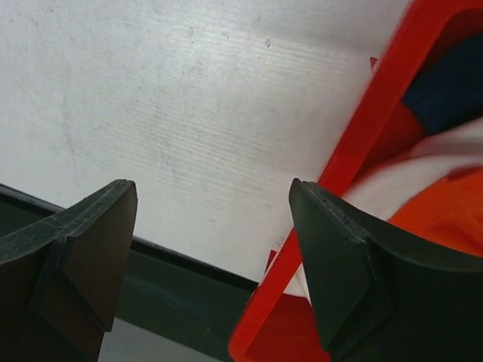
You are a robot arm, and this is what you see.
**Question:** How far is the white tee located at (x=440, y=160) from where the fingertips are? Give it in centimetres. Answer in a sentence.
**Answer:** From the fingertips, the distance to the white tee located at (x=440, y=160) comes to 13 cm.

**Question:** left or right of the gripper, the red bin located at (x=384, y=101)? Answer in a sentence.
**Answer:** With respect to the fingers, the red bin located at (x=384, y=101) is located on the right.

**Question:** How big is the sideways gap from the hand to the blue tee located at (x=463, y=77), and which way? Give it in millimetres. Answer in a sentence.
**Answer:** Compared with the fingertips, the blue tee located at (x=463, y=77) sits off to the side by 134 mm right.

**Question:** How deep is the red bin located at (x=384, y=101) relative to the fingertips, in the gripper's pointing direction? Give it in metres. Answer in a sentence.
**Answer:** Along where the gripper points, the separation between its tips and the red bin located at (x=384, y=101) is 0.03 m.

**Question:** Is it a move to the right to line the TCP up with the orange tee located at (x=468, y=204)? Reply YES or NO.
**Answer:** YES

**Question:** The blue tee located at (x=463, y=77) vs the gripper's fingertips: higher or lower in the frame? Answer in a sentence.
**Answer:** The blue tee located at (x=463, y=77) is higher in the frame.

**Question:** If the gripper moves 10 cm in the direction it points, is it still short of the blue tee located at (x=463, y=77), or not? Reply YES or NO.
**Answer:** NO

